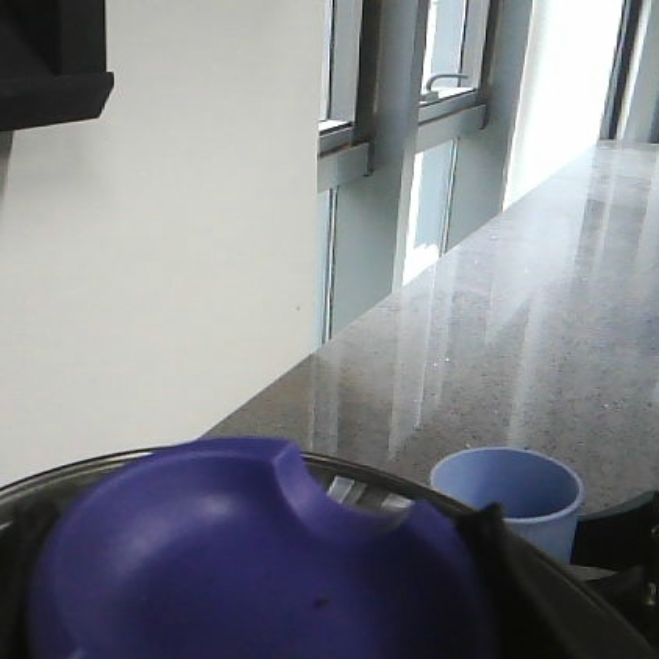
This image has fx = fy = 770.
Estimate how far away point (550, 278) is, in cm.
108.5
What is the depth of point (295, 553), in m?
0.098
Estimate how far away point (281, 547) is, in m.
0.099
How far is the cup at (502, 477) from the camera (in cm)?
45.5
